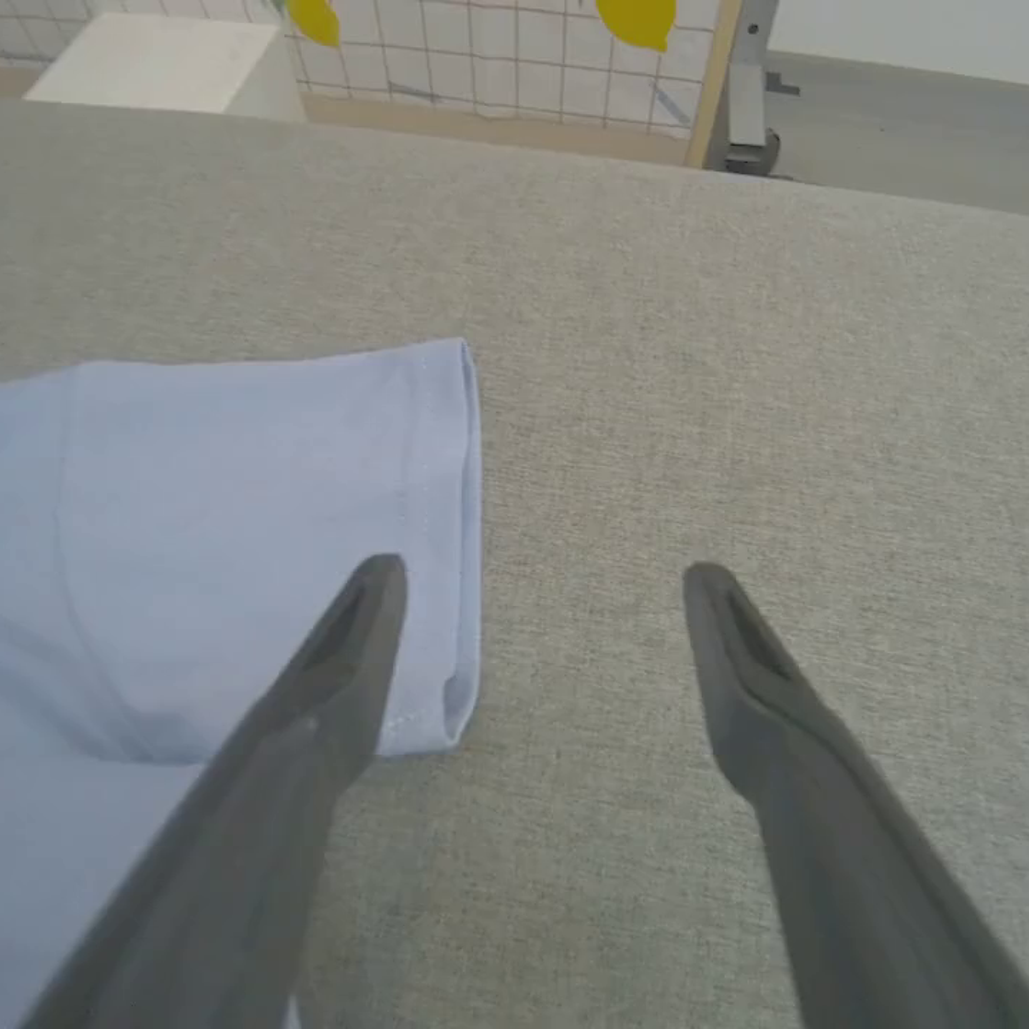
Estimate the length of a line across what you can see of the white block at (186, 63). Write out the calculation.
Real span ~ 24.9 cm
Endpoints: (61, 53), (293, 73)
Span in pixels = sqrt((293 - 61)**2 + (73 - 53)**2) = 233 px
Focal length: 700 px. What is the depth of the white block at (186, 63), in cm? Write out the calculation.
Depth = focal length * real span / span in pixels = 700 * 24.9 / 233 = 74.8 cm
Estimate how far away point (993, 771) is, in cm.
17.9
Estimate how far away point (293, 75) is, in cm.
80.4
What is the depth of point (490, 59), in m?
0.750
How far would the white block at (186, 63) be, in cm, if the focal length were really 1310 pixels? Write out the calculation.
Depth = focal length * real span / span in pixels = 1310 * 24.9 / 233 = 140.0 cm
